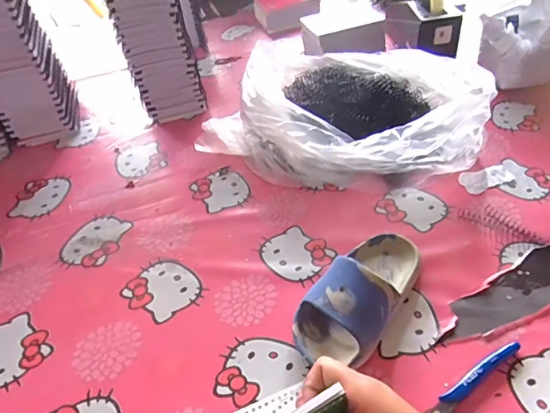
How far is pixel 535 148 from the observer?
606 mm

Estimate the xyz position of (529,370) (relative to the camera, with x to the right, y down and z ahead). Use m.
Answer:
(0.237, 0.152, 0.396)

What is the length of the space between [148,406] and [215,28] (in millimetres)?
841

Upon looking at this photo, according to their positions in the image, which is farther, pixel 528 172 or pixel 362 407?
pixel 528 172

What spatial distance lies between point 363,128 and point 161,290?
0.339 metres

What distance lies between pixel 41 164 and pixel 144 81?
20.5 cm

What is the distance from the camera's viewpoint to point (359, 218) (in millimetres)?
561

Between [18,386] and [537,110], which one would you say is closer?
[18,386]

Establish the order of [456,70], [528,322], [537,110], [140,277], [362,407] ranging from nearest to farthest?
[362,407] < [528,322] < [140,277] < [456,70] < [537,110]

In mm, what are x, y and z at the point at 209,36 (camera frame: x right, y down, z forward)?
(-145, -377, 996)

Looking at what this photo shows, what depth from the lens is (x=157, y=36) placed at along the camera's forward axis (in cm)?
67.8

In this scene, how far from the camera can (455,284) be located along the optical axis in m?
0.473

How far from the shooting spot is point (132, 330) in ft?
1.579

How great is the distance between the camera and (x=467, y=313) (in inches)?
17.57

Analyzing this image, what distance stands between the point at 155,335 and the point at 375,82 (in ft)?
1.466

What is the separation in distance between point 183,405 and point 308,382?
0.486ft

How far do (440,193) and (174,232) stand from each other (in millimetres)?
351

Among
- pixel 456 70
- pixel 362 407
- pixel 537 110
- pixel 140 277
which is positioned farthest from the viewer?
pixel 537 110

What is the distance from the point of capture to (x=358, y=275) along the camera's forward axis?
424 millimetres

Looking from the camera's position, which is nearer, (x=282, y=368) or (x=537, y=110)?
(x=282, y=368)

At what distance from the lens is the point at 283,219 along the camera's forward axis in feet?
1.873

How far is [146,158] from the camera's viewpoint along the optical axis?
69.8 cm

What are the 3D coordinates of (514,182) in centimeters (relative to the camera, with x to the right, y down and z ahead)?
(32.0, -3.2, 57.0)
